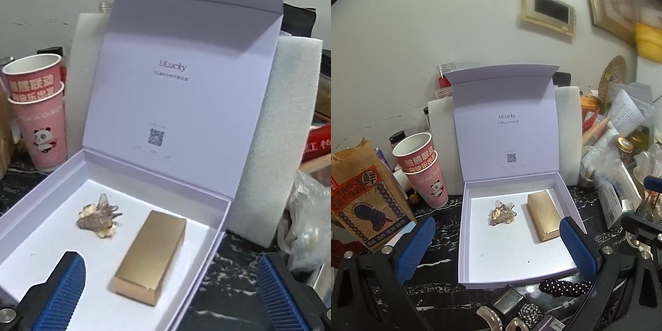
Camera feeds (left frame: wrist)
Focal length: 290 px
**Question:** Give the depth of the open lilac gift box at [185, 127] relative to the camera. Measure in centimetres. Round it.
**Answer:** The open lilac gift box at [185, 127] sits about 33cm away.

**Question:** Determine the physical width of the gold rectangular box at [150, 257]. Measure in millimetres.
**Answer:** Something like 47mm.

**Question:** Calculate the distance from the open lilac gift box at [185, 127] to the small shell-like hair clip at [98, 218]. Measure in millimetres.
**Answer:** Just about 149mm.

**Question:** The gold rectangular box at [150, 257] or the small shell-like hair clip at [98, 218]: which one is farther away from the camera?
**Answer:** My answer is the small shell-like hair clip.

